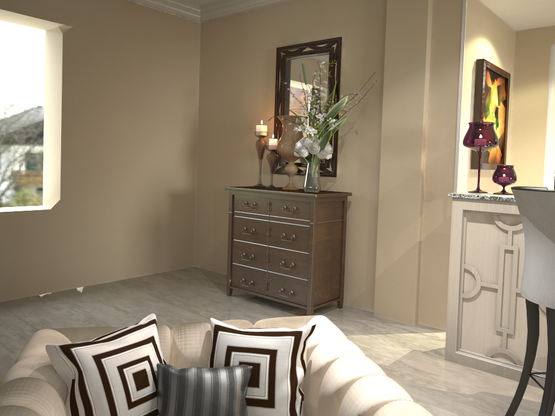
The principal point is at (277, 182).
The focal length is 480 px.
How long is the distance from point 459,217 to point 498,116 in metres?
1.23

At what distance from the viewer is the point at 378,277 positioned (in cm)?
318

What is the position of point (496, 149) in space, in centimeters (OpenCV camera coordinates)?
(152, -23, 333)

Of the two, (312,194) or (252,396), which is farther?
(312,194)

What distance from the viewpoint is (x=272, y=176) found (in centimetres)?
359

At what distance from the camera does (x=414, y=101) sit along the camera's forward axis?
3.01 metres

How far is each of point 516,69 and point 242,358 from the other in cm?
342

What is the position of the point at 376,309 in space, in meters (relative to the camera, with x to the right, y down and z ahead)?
(0.66, 0.84, 3.19)

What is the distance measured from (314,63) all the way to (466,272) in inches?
74.3

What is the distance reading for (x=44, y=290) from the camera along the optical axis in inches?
136

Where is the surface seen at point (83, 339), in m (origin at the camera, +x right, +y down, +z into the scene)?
(-0.49, 0.39, 1.20)

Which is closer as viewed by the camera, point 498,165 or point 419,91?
point 498,165

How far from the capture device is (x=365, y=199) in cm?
330

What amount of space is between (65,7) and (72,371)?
316cm

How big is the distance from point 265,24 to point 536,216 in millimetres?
2802

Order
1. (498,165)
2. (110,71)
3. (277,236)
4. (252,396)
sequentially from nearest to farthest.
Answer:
(252,396) < (498,165) < (277,236) < (110,71)

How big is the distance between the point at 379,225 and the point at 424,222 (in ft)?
0.96

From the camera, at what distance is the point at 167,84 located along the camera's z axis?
4168 millimetres

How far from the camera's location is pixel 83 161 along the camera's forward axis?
3.62m

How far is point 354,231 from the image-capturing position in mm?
3363

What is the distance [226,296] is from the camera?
3.54m

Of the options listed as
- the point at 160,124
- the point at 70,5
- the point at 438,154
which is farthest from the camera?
the point at 160,124

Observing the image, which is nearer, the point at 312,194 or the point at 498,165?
the point at 498,165
